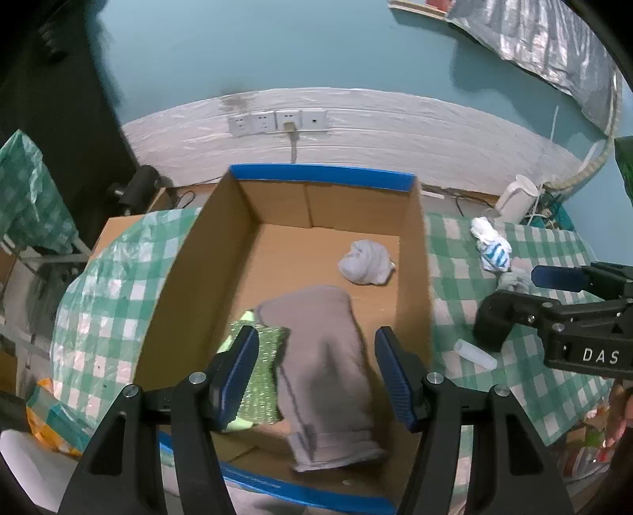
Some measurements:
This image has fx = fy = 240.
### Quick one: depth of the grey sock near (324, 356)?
22.4 cm

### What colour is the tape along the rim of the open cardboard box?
The tape along the rim is blue.

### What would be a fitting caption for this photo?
Gripper reaching over a box of fabric items

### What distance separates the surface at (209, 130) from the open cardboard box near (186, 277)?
75.4 cm

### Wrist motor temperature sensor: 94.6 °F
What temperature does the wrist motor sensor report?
The wrist motor sensor reports 94.6 °F.

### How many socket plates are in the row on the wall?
Four

